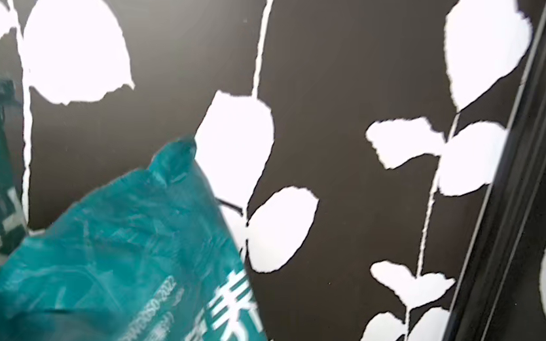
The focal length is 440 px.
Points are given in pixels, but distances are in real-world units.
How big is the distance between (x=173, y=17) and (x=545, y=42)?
14.27 inches

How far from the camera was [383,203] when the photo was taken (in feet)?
1.505

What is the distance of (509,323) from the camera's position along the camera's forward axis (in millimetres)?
486

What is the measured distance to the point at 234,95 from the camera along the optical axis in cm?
38.6

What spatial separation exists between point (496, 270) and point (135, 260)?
468mm

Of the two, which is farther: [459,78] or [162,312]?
[459,78]

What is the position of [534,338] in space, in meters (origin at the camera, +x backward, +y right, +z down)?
(-0.455, 0.273, 0.166)

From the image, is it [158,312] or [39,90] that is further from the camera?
[39,90]

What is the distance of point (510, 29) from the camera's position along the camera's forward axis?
465 mm

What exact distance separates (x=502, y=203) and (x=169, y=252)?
0.435 metres

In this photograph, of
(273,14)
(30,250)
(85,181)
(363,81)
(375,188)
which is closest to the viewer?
(30,250)

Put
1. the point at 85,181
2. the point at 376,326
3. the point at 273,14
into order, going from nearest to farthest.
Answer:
the point at 85,181
the point at 273,14
the point at 376,326

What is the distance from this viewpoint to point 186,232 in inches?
6.69

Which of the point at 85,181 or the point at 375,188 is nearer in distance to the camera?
the point at 85,181

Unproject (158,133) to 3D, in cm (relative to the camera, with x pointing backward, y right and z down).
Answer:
(-37.0, -9.6, -2.6)

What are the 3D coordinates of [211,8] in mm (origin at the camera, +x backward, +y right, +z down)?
(-367, -50, -114)

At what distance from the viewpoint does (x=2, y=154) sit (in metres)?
0.180

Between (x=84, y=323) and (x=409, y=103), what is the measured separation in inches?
15.11

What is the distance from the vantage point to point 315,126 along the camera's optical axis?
1.366ft

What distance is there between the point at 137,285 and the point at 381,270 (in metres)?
0.379

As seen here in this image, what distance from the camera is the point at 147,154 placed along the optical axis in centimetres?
37.0

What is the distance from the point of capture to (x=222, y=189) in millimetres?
398

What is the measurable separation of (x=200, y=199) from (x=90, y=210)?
4.6 cm
